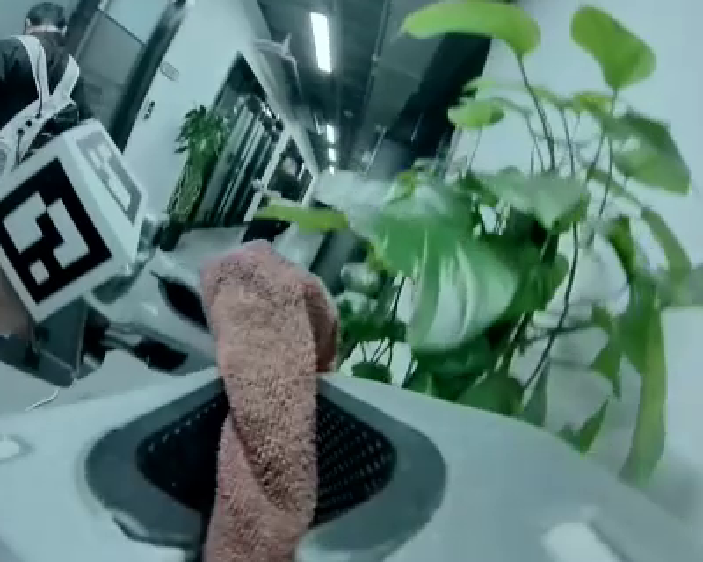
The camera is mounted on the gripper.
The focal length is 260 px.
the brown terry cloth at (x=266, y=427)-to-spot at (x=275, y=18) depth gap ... 86.6 in
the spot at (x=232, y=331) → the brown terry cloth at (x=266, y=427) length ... 1.4 in
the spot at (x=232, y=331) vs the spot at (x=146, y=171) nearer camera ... the spot at (x=232, y=331)
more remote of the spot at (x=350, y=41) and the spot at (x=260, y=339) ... the spot at (x=350, y=41)
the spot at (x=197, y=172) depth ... 92.5 in
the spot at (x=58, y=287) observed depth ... 2.8 in
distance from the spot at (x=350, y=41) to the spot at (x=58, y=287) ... 145.7 in
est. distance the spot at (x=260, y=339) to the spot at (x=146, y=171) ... 115.5 in
